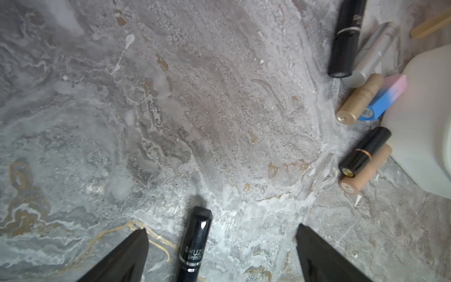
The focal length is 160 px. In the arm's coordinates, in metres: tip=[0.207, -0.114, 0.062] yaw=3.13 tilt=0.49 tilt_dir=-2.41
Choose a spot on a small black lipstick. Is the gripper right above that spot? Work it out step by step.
Small black lipstick: at (196, 231)
Spot straight below the gripper: (201, 197)
Gap right in the image ~ -0.009 m
Gap up in the image ~ -0.018 m
Image right, in the arm's axes = (cos(yaw), sin(yaw)) = (cos(3.13), sin(3.13)) = (-1.000, 0.012)
Image up, in the arm's axes = (-sin(yaw), cos(yaw)) = (-0.012, -1.000)
Move = gap right * image right + gap up * image up = -0.009 * (-1.000, 0.012) + (-0.018) * (-0.012, -1.000) = (0.009, 0.018) m
Target = tip + move = (0.207, -0.114) + (0.009, 0.018) = (0.216, -0.096) m
Length of the move = sqrt(0.009**2 + 0.018**2) = 0.02012 m
Lined up (within 0.02 m)? 0.02012 >= 0.02, so no
